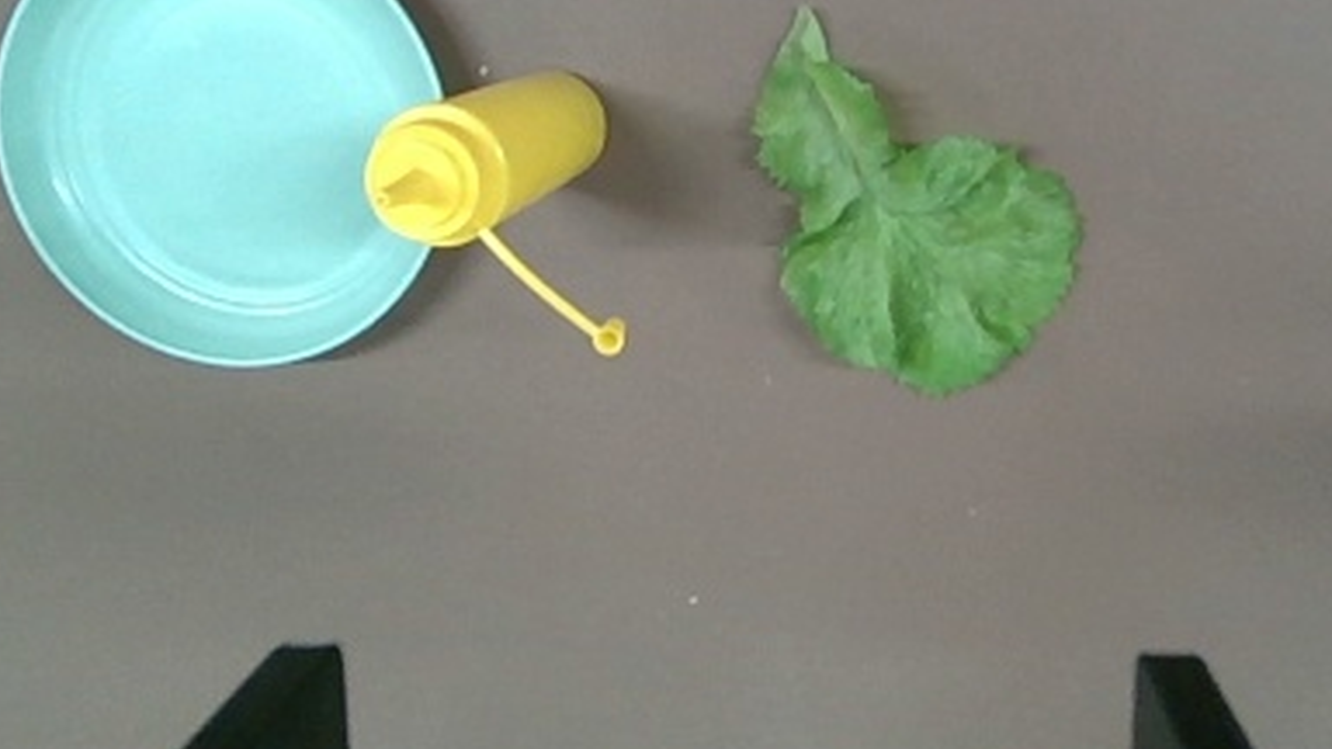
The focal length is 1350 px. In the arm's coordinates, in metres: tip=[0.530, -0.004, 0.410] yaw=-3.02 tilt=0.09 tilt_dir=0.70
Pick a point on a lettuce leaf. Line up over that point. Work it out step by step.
Lettuce leaf: at (914, 234)
Going straight down, the gripper lands at: (880, 181)
Error right in the picture: about 0.013 m
Error up in the picture: about -0.022 m
Picture right, in the arm's axes = (cos(yaw), sin(yaw)) = (cos(-3.02), sin(-3.02)) = (-0.993, -0.121)
Picture up, in the arm's axes = (-sin(yaw), cos(yaw)) = (0.121, -0.993)
Move = error right * picture right + error up * picture up = 0.013 * (-0.993, -0.121) + (-0.022) * (0.121, -0.993) = (-0.016, 0.020) m
Target = tip + move = (0.530, -0.004) + (-0.016, 0.020) = (0.514, 0.016) m
Length of the move = sqrt((-0.016)^2 + 0.020^2) = 0.026 m
Lined up before moving (within 0.02 m)? 0.026 >= 0.02, so no
